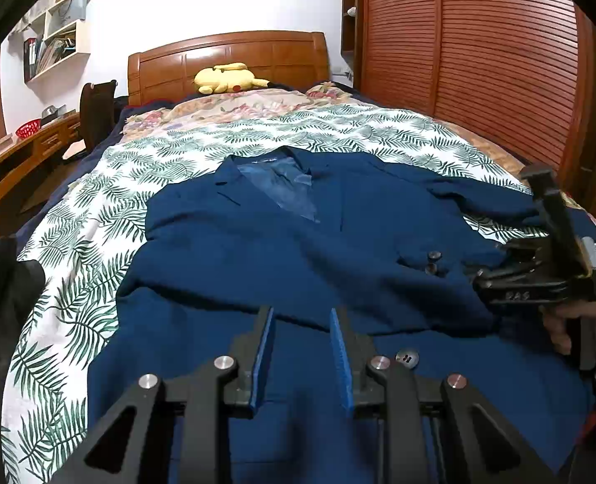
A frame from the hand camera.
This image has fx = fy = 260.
The surface at (434,226) is how far from the camera?
31.2 centimetres
The surface at (199,129) is how far from the camera?
84.7 centimetres
The surface at (248,235) is how far from the camera?
29.5 centimetres
The surface at (331,263) is how far from the camera?
24.3 centimetres
